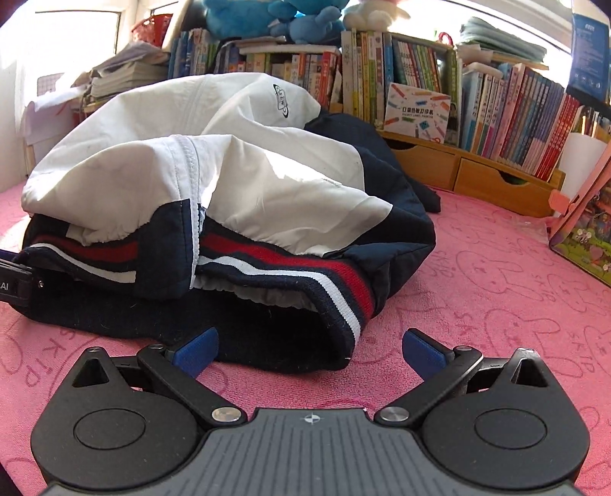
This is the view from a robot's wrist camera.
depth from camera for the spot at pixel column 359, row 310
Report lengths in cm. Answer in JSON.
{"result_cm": 15.2}
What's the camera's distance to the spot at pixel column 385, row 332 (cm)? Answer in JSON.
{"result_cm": 17.8}
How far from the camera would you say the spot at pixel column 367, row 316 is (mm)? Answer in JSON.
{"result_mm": 160}
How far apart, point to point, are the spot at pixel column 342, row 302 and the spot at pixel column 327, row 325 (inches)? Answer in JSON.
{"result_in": 0.6}
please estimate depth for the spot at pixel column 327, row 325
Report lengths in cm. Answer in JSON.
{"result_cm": 13.5}
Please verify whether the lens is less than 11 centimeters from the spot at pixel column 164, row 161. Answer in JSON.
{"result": false}
